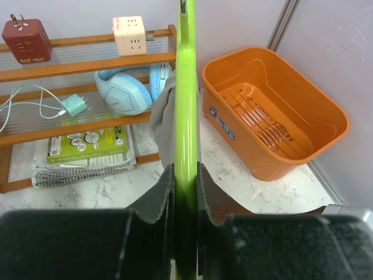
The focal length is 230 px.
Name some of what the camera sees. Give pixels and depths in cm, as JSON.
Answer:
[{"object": "wooden shelf", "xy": [87, 58], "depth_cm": 46.7}]

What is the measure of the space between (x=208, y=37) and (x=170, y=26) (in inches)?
7.57

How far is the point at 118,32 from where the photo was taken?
0.419m

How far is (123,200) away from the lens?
59.9 cm

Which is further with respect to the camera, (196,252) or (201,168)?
(201,168)

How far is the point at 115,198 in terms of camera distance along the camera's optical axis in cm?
60.1

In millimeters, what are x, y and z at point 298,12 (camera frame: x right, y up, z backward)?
(316, 375, -660)

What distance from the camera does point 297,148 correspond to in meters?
0.704

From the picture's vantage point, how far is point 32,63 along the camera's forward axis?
431mm

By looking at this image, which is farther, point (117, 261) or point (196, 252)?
point (196, 252)

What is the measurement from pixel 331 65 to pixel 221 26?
319mm

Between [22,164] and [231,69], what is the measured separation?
0.684 metres

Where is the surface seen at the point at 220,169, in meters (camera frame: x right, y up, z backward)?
(0.088, -0.084, -0.670)

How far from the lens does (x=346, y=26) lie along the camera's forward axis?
547 millimetres

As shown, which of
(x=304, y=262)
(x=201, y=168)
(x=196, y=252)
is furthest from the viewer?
(x=201, y=168)

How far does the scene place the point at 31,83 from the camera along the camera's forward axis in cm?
55.6

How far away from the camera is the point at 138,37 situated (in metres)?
0.434

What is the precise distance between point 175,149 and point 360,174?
69.6cm
